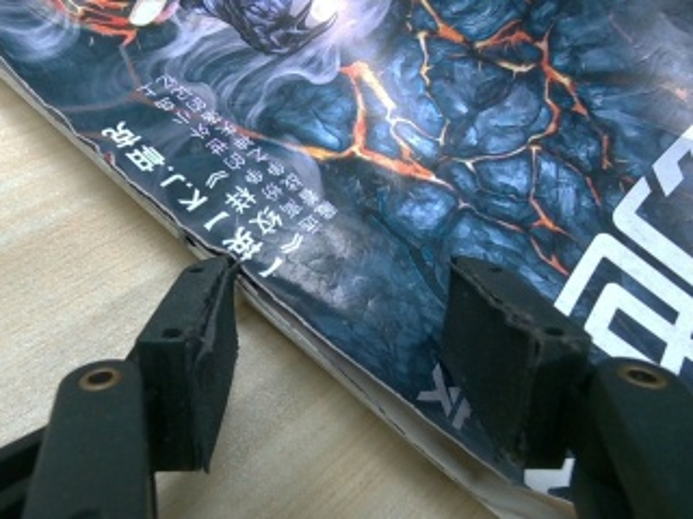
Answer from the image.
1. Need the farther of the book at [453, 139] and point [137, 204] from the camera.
The book at [453, 139], I'd say.
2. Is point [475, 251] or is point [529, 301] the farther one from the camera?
Point [475, 251] is further.
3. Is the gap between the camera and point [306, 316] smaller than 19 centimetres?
yes
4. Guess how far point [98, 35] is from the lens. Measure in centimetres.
Close to 13.1 centimetres.
